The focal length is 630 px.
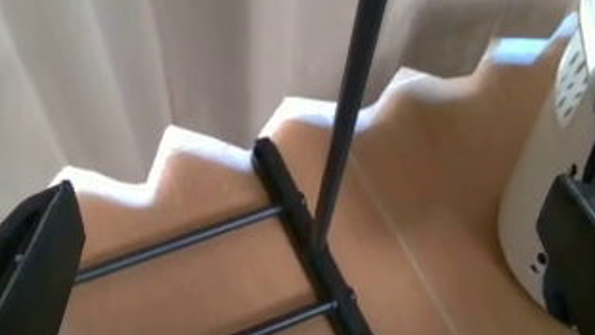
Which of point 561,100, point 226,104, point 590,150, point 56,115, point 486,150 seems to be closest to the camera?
point 590,150

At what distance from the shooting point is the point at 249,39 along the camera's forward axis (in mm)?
817

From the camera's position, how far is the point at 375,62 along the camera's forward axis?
0.990 m

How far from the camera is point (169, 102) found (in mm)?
937

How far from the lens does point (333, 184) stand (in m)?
0.741

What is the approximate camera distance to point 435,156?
105.1 cm

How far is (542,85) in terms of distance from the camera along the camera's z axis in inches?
45.80

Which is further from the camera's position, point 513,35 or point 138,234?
point 513,35

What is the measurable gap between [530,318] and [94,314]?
615 millimetres

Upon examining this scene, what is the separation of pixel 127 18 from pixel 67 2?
9.4 cm

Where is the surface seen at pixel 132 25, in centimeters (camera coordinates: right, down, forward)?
(-19.5, -16.6, 75.2)

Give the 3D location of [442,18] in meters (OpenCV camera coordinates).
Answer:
(0.223, -0.228, 1.008)

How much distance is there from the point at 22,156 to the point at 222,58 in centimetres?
29.3

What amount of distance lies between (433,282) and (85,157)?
0.532 m

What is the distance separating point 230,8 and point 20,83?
267 millimetres

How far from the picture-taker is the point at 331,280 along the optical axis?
864 millimetres

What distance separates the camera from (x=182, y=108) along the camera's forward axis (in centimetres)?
94.8

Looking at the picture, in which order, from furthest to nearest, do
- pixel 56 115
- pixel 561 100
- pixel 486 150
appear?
pixel 486 150 > pixel 56 115 > pixel 561 100

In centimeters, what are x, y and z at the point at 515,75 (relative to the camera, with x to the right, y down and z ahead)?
(39.2, -16.4, 117.4)

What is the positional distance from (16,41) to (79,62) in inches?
2.87

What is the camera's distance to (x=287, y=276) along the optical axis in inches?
35.39

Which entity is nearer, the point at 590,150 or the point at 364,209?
the point at 590,150

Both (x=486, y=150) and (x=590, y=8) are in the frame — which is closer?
(x=590, y=8)
